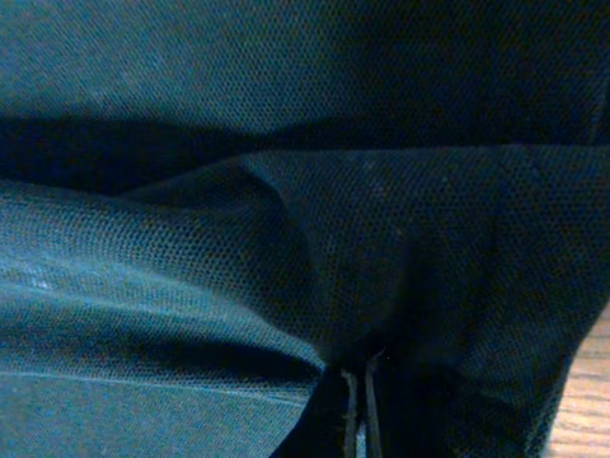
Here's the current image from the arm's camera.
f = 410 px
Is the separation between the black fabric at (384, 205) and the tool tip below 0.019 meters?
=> no
